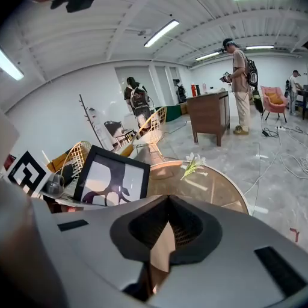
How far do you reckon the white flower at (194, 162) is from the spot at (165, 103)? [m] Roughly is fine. approx 4.16 m
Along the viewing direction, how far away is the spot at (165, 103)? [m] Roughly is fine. 3.81 m from the camera.
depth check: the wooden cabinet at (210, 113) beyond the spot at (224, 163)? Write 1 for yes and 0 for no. 1
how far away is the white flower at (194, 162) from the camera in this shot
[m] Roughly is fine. Estimated at 0.39 m.
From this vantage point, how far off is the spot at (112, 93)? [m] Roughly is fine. Close to 2.56 m.
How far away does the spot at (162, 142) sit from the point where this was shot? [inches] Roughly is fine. It's 77 in away.
